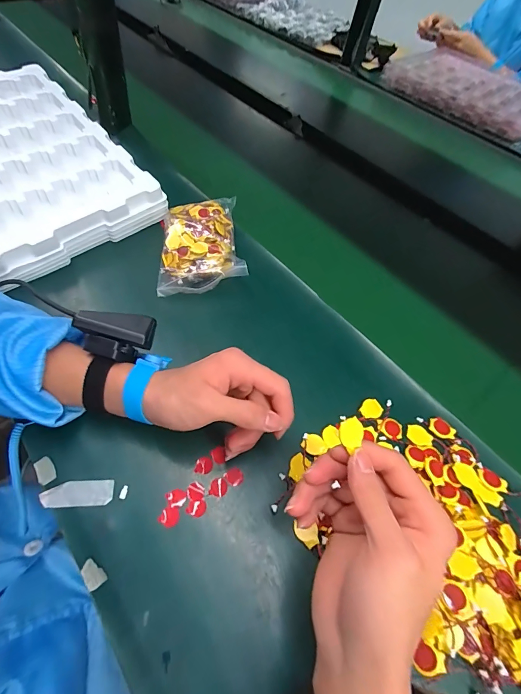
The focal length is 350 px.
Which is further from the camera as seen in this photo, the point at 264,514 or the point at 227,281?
the point at 227,281

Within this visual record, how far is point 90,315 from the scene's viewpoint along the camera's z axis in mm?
305

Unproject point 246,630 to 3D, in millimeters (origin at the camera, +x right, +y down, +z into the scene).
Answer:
(-14, 213, 295)

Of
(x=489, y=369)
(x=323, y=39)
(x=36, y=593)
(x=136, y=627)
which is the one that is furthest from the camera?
(x=323, y=39)

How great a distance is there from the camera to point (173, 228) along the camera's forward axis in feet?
1.440

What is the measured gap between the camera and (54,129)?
0.510 meters

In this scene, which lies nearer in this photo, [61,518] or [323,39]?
[61,518]

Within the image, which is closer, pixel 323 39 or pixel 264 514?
pixel 264 514

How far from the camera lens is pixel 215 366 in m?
0.280

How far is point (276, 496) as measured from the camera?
1.116ft

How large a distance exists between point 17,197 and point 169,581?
0.474 meters

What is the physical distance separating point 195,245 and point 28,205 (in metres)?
0.240

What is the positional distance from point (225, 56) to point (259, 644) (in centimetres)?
167.6

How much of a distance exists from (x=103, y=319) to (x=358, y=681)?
0.977 feet

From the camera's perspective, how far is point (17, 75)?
0.542 m

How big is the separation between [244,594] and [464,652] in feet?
0.555

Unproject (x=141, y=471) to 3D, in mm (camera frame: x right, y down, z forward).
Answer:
(-115, 114, 335)

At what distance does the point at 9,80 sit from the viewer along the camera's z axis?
1.790ft

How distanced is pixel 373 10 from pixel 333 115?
25.2 cm

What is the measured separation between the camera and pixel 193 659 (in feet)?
0.925

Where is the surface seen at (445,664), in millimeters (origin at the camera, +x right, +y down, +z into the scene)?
(132, 229, 300)

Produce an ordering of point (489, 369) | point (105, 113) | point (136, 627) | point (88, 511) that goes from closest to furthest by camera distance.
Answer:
point (136, 627) → point (88, 511) → point (489, 369) → point (105, 113)

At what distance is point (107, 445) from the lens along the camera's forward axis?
1.105 feet
